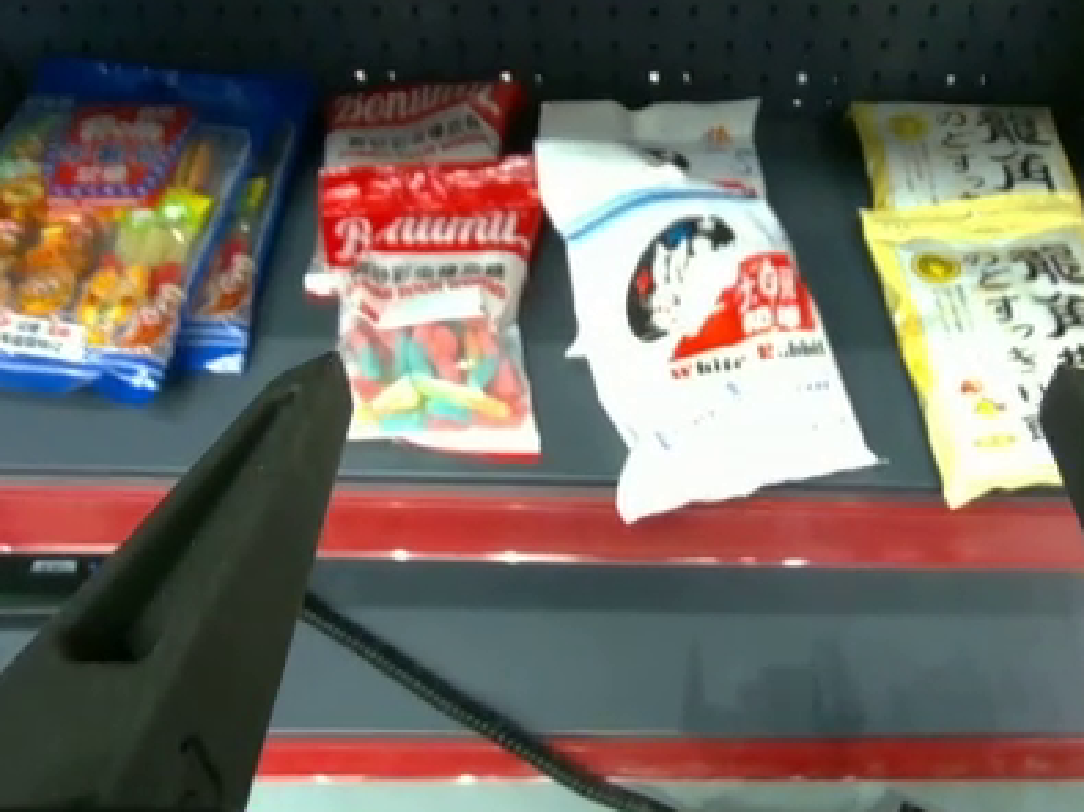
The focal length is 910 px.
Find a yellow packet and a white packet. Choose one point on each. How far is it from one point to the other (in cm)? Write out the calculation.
Yellow packet: at (1000, 305), depth ≈ 48.7 cm
White packet: at (706, 349), depth ≈ 45.0 cm
Gap in the image plane ≈ 16.4 cm
Depth gap = 48.7 - 45.0 = 3.7 cm
Straight-line distance = √(gap in the image plane² + depth gap²) = √(16.4² + 3.7²) = 16.8 cm
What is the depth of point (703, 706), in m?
0.766
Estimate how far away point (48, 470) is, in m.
0.454
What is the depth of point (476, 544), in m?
0.462
